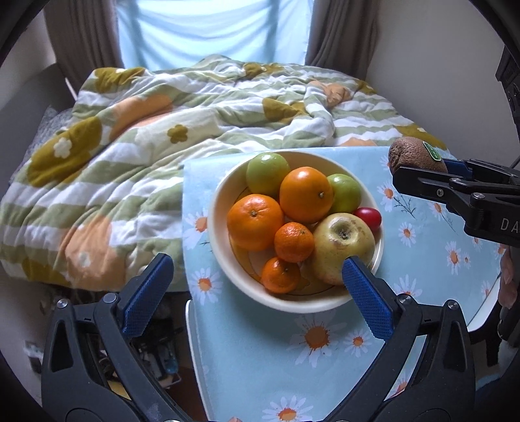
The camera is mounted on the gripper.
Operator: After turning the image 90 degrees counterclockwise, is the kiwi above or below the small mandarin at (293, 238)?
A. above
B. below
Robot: A.
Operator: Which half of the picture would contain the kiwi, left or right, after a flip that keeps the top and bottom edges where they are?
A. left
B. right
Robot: A.
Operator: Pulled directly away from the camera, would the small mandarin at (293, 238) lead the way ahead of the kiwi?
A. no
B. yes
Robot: B.
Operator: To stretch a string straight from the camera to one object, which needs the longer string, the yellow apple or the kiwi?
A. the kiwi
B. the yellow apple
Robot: B.
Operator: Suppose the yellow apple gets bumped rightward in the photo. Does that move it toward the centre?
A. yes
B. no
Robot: B.
